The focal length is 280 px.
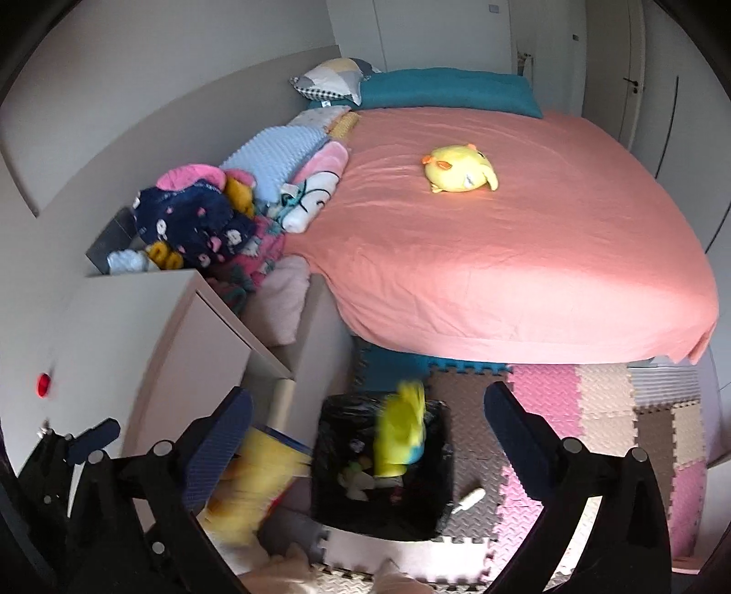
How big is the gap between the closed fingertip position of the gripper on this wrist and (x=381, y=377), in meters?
0.871

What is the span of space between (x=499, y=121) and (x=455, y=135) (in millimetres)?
366

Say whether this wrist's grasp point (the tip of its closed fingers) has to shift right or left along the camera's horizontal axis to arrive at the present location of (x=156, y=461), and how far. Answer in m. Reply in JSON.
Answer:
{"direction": "left", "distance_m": 0.063}

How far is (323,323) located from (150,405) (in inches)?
20.02

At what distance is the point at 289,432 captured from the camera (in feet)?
1.733

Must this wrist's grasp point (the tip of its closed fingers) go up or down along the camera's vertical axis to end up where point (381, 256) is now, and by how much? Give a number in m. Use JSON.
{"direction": "up", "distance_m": 0.161}

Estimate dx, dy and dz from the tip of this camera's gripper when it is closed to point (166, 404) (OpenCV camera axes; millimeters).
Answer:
(-233, 73, 117)

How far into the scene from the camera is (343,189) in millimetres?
824

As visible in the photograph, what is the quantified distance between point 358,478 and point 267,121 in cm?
152.1

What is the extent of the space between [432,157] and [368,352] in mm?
709

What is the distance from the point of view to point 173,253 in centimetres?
48.5

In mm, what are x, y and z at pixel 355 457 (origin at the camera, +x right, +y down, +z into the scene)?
(-38, 464, 790)

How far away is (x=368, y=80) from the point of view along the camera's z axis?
50.43 inches

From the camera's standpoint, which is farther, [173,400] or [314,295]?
[314,295]

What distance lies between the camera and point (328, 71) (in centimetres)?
119.6

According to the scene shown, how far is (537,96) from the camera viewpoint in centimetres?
212.6

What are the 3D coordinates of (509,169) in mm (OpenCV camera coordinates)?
(480, -471, 776)

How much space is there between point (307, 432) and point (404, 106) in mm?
1659

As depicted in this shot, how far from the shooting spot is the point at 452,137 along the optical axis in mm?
976

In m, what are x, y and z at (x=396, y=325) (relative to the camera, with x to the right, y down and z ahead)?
(0.080, 0.045, 0.784)

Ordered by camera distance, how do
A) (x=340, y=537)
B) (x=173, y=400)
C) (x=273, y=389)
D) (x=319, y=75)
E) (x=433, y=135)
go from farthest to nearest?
(x=319, y=75), (x=433, y=135), (x=340, y=537), (x=273, y=389), (x=173, y=400)

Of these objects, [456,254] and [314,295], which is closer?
[456,254]

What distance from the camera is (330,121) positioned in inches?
42.62

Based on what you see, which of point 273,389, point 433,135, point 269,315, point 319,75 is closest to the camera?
point 273,389

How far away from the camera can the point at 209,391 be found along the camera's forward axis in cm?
32.5

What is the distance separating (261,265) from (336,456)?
1.762 feet

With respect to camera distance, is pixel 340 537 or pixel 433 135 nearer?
pixel 340 537
